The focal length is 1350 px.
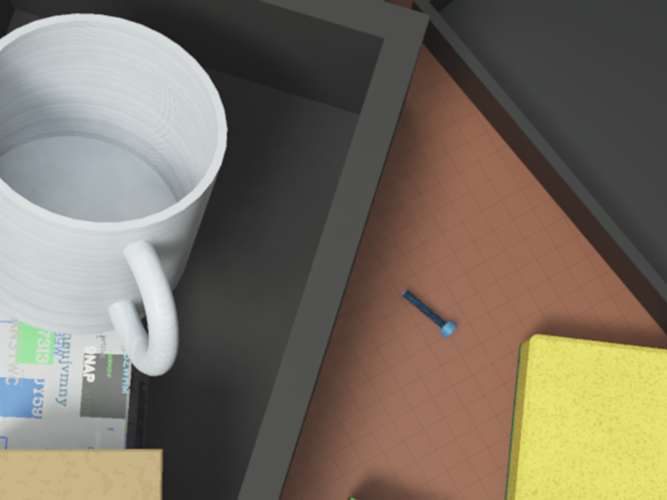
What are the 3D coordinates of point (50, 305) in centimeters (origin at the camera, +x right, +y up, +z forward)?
(-10.2, -2.0, 48.2)

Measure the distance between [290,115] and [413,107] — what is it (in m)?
0.06

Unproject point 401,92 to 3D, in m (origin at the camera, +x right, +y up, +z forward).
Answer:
(0.025, 0.058, 0.502)

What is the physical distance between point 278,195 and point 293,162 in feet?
0.06

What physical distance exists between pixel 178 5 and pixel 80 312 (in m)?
0.14

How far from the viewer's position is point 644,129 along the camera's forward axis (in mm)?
622

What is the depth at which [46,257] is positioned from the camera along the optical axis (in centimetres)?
45.5

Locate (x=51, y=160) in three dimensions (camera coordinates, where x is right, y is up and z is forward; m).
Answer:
(-0.112, 0.036, 0.532)

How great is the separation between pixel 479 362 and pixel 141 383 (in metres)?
0.15

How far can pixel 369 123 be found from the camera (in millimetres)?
500

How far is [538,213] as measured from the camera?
24.34 inches

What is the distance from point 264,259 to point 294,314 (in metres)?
0.03

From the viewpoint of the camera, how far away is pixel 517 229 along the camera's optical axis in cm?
61.7

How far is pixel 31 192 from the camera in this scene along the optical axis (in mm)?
522

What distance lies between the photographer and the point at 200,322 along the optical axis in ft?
1.98

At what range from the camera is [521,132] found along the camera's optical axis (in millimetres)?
592

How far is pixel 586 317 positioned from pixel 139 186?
8.38 inches

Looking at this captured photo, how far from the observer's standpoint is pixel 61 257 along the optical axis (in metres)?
0.45
